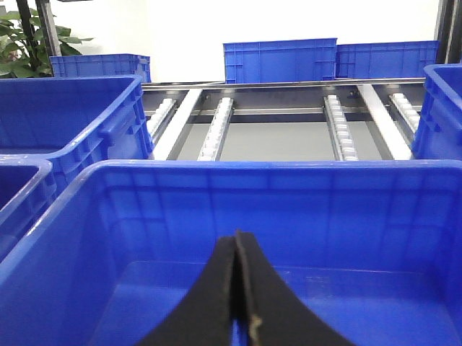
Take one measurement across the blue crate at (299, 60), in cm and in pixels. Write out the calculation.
Real size ≈ 41.3 cm
Edge pixels: (225, 64), (335, 58)
Apparent size = √((335 - 225)² + (64 - 58)²) = 110 px
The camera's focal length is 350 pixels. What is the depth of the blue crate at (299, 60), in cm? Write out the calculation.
Depth = focal length × real size / apparent size = 350 × 41.3 / 110 = 131.4 cm
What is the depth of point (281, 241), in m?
0.45
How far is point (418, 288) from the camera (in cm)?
43.0
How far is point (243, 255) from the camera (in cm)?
9.7
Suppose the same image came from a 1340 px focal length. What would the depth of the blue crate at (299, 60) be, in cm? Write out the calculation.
Depth = focal length × real size / apparent size = 1340 × 41.3 / 110 = 503.1 cm
